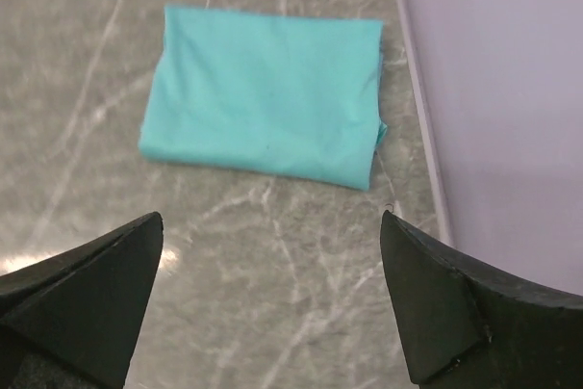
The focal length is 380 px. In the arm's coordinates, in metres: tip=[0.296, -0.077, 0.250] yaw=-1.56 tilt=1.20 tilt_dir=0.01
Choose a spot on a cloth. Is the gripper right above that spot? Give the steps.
Cloth: at (263, 93)
Where the gripper would land: (279, 272)
Gap right in the image ≈ -0.018 m
Gap up in the image ≈ 0.182 m
Image right, in the arm's axes = (cos(yaw), sin(yaw)) = (cos(-1.56), sin(-1.56)) = (0.011, -1.000)
Image up, in the arm's axes = (-sin(yaw), cos(yaw)) = (1.000, 0.011)
Move = gap right × image right + gap up × image up = -0.018 × (0.011, -1.000) + 0.182 × (1.000, 0.011) = (0.182, 0.020) m
Target = tip + move = (0.296, -0.077) + (0.182, 0.020) = (0.478, -0.057) m
Distance to move = √(0.182² + 0.020²) = 0.183 m
Lined up (within 0.02 m)? 0.183 ≥ 0.02, so no
